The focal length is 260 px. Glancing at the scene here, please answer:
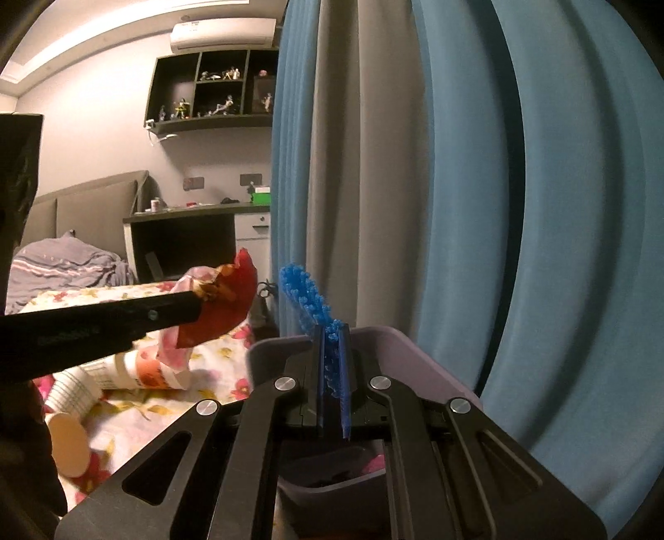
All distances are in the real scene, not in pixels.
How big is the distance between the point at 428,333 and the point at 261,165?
1.864 m

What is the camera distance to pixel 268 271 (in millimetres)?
1487

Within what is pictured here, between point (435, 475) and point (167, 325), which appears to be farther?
point (167, 325)

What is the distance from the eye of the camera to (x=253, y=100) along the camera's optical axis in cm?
144.5

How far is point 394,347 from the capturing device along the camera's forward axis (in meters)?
0.379

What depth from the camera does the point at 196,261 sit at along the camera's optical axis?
1.552 m

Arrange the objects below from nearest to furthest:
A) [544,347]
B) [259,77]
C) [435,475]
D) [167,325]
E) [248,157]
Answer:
[435,475]
[167,325]
[544,347]
[259,77]
[248,157]

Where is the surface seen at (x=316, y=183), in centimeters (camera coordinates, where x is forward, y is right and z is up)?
(46.1, -2.6, 16.6)

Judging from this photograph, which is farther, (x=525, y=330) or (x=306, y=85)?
(x=306, y=85)

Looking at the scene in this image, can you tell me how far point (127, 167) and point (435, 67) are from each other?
7.118ft

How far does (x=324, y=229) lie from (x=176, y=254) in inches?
58.90

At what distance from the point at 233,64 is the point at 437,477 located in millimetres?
2144

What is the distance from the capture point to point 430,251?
32.7 centimetres

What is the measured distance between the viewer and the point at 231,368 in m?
0.337

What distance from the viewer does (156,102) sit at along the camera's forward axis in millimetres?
1223

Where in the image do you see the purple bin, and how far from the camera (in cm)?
[415,353], 33.5 cm

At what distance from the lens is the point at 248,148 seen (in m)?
1.743

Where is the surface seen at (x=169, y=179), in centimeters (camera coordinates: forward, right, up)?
(159.6, -123.1, 71.6)
